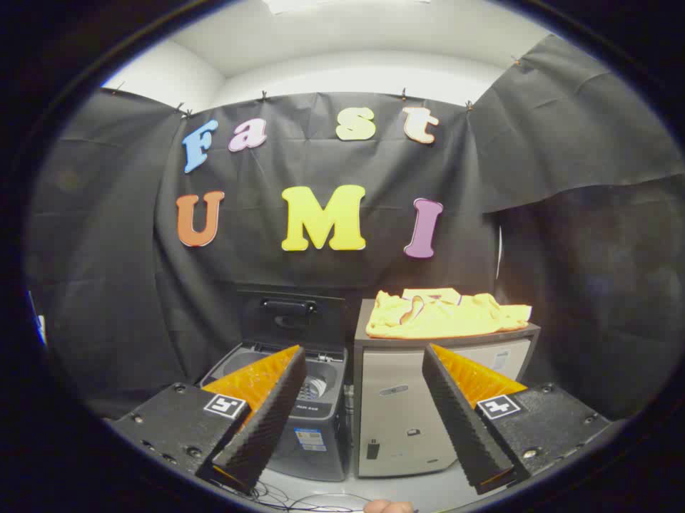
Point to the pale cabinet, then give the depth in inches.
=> (405, 420), 15.0 in
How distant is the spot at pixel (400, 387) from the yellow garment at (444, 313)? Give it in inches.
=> ~8.3 in
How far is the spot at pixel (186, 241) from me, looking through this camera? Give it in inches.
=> ~38.3 in
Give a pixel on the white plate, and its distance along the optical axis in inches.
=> Not in this picture
